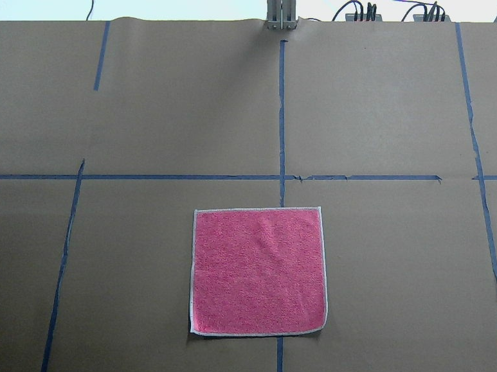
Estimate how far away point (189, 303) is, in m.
0.806
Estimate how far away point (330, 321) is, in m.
0.791
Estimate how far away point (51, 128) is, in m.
0.932
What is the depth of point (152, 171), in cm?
89.9
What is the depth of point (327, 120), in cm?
94.5
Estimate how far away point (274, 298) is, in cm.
80.9
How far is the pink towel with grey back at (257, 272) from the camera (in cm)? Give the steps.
Physical span ≈ 23.9 cm
Opposite edges: (255, 208), (259, 335)
Span in the image = √((259 − 255)² + (335 − 208)²) = 127 px
Focal length ≈ 450 px
Distance = focal length × physical span / span in the image = 450 × 23.9 / 127 = 84.7 cm
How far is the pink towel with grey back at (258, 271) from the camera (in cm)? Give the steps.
Physical span ≈ 24.7 cm
Opposite edges: (191, 273), (325, 269)
Span in the image = √((325 − 191)² + (273 − 269)²) = 134 px
Distance = focal length × physical span / span in the image = 450 × 24.7 / 134 = 82.9 cm
